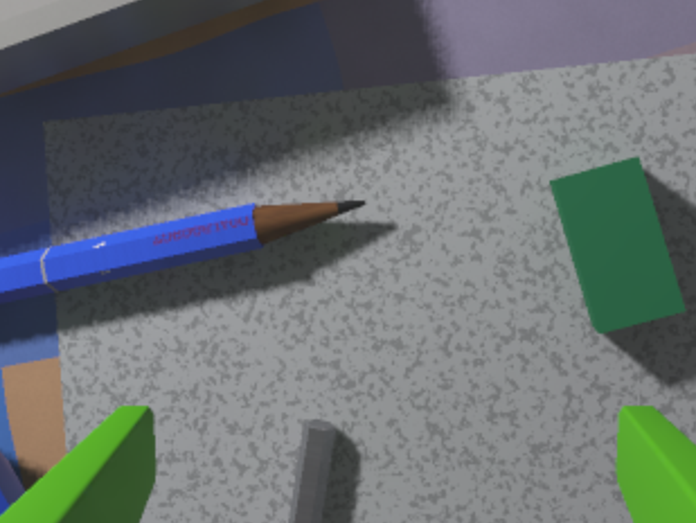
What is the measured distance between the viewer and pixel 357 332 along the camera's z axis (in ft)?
0.713

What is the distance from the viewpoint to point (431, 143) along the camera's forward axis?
211mm

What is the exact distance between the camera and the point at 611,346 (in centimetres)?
20.9

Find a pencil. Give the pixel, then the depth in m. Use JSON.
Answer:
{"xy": [79, 264], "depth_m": 0.215}

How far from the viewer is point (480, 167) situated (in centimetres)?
21.0

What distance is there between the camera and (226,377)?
22.3cm

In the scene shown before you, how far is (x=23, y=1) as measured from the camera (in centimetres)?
22.1

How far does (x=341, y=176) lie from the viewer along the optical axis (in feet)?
0.705

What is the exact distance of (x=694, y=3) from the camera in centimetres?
20.0

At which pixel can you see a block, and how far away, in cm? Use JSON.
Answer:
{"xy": [618, 246], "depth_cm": 19.5}
